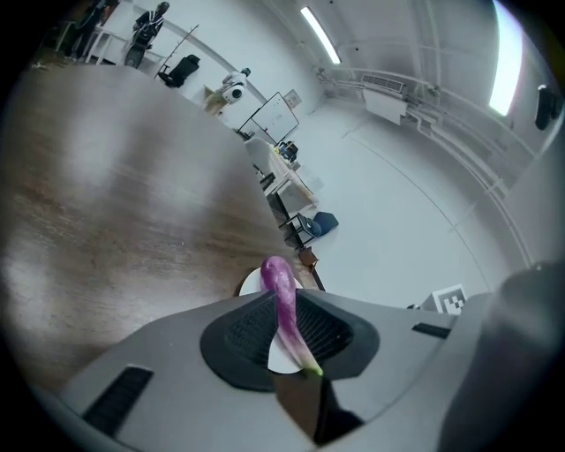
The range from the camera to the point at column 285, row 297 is 14.6 cm.
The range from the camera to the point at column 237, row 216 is 24.7 cm.
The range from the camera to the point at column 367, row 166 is 198.8 cm.
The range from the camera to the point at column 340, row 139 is 243.8 cm.
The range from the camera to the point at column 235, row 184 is 31.9 cm.
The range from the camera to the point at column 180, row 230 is 13.9 cm.
